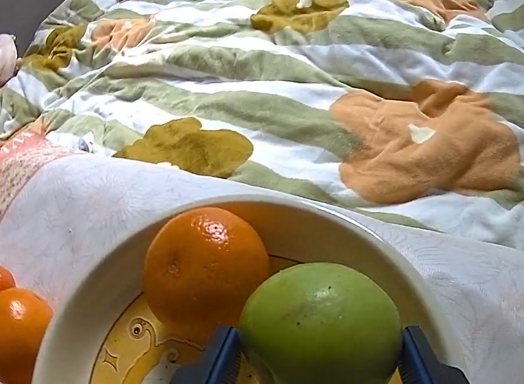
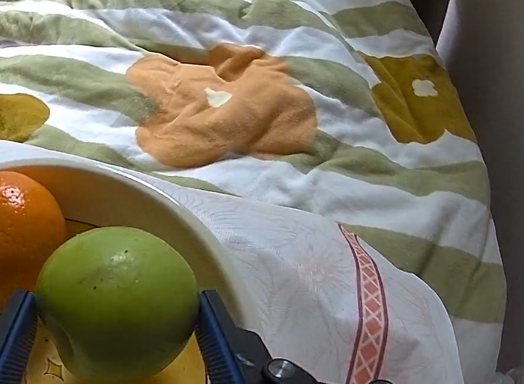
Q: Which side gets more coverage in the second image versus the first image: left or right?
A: right
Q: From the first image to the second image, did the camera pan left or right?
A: right
